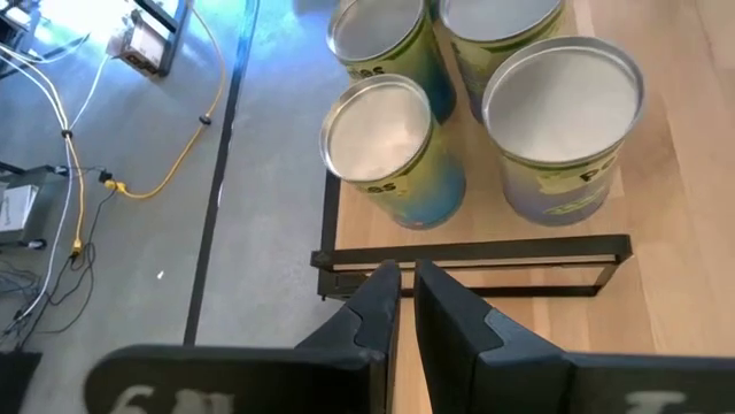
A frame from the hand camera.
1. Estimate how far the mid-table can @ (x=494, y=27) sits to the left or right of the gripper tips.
right: 0.057 m
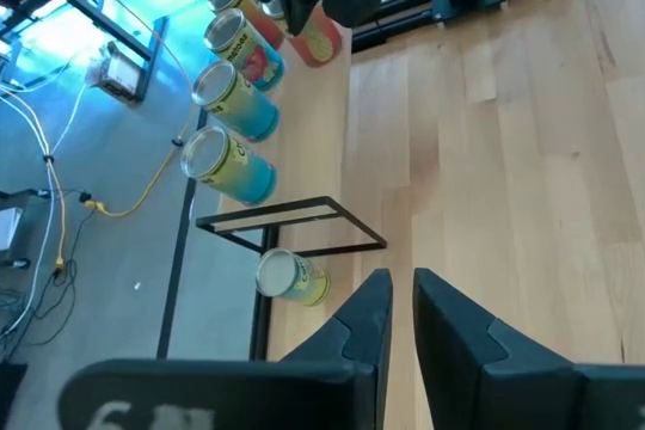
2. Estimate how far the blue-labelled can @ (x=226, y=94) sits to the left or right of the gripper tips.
left: 0.183 m
